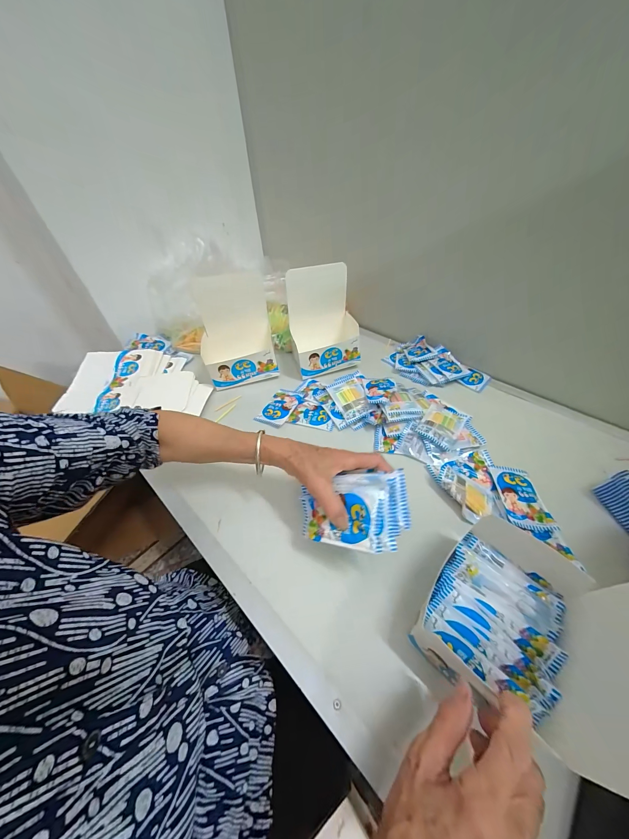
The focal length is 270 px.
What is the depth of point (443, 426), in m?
0.47
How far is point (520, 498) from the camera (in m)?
0.40
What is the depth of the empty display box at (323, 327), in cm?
60.6
